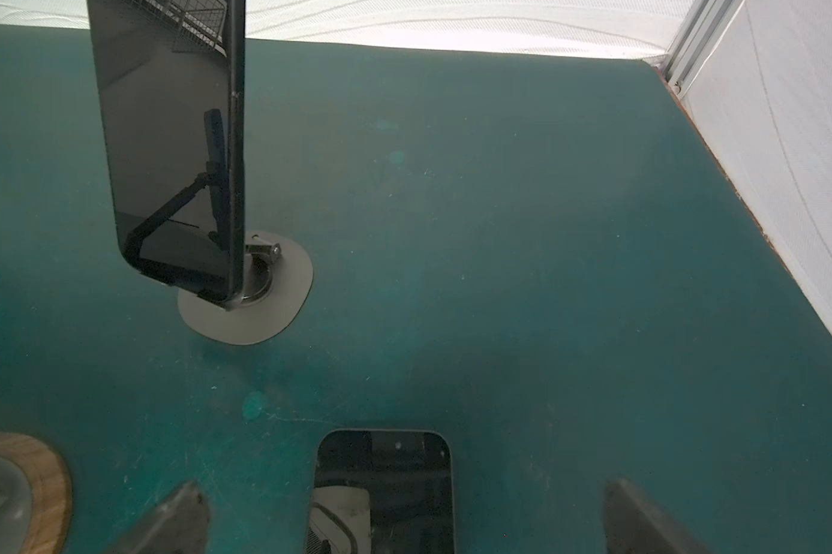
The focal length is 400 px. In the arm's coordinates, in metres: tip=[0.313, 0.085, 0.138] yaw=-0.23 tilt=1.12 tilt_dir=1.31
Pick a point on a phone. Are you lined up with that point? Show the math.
Phone: at (380, 540)
Where the gripper would land if lowered straight down: (384, 553)
Gap right in the picture ~ -0.002 m
Gap up in the picture ~ 0.005 m
Picture right, in the arm's axes = (cos(yaw), sin(yaw)) = (cos(-0.23), sin(-0.23)) = (0.974, -0.228)
Picture up, in the arm's axes = (-sin(yaw), cos(yaw)) = (0.228, 0.974)
Move = gap right * picture right + gap up * picture up = -0.002 * (0.974, -0.228) + 0.005 * (0.228, 0.974) = (-0.001, 0.005) m
New position = tip + move = (0.313, 0.085) + (-0.001, 0.005) = (0.312, 0.090) m
Length of the move = sqrt((-0.001)**2 + 0.005**2) = 0.005 m
Lined up (within 0.02 m)? 0.005 < 0.02, so yes
